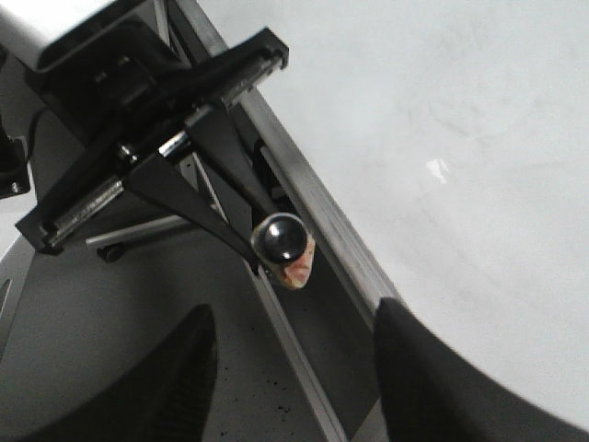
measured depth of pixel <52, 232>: 0.207 m
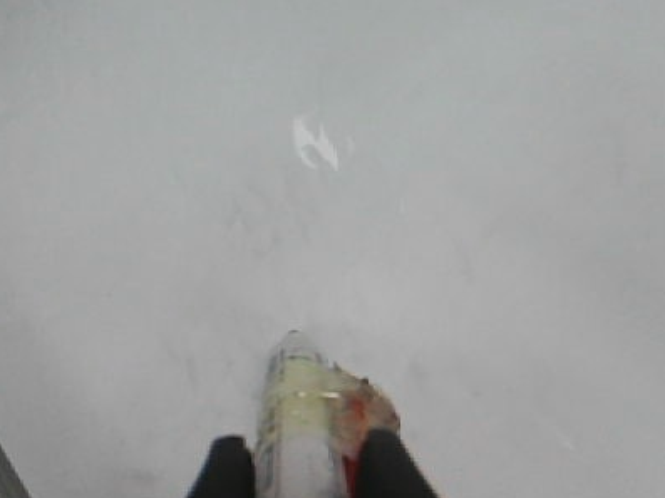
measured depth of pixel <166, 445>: 0.247 m
